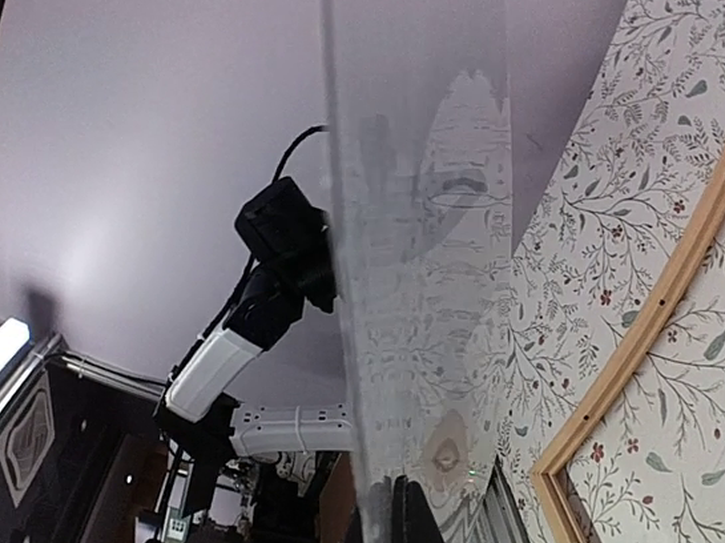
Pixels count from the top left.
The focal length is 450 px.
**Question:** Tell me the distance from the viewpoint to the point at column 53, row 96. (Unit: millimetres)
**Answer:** The depth is 577 millimetres.

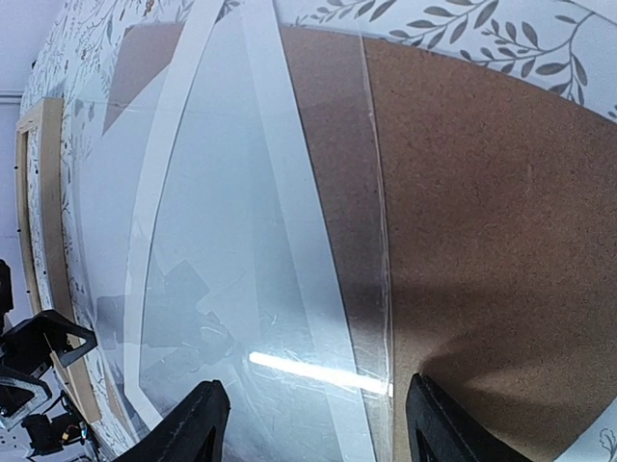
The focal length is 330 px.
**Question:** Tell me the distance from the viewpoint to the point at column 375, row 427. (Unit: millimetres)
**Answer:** The depth is 106 millimetres.

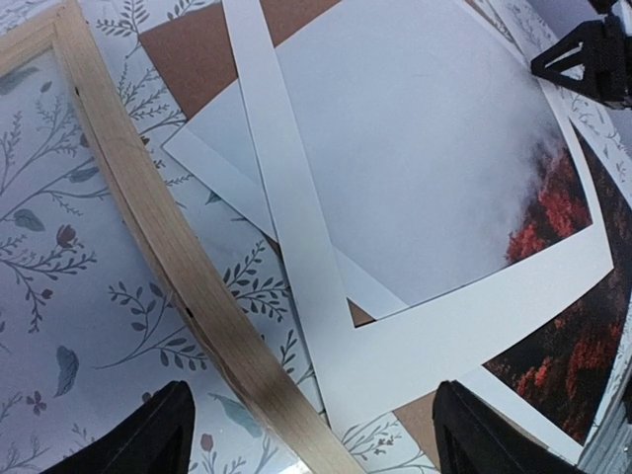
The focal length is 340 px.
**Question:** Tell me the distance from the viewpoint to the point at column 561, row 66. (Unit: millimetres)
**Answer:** The depth is 241 millimetres.

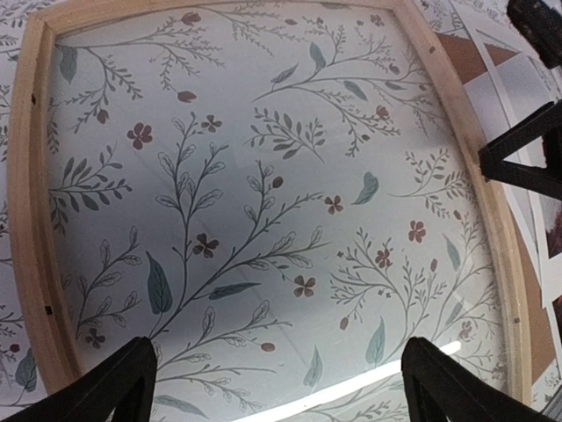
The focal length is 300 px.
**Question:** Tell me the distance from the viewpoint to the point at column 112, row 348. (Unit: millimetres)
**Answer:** The depth is 140 millimetres.

